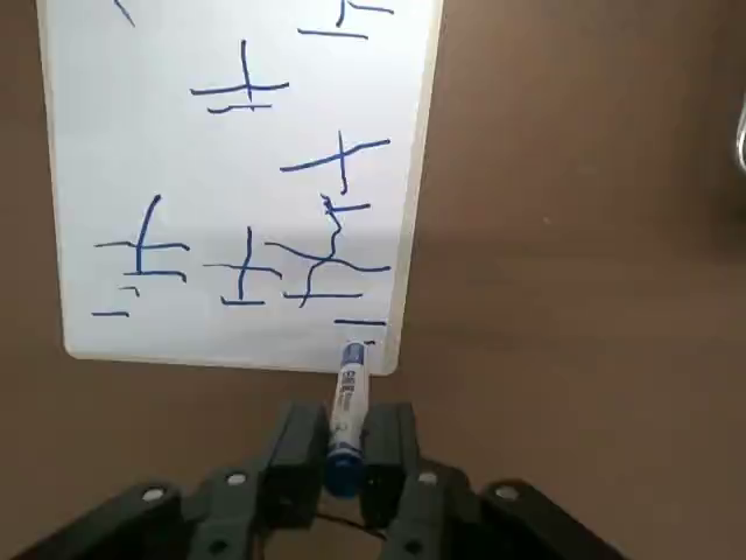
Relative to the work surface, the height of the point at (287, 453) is 19.6 cm.
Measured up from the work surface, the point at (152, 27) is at 0.0 cm.
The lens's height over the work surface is 29.5 cm.
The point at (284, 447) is 19.3 cm above the work surface.
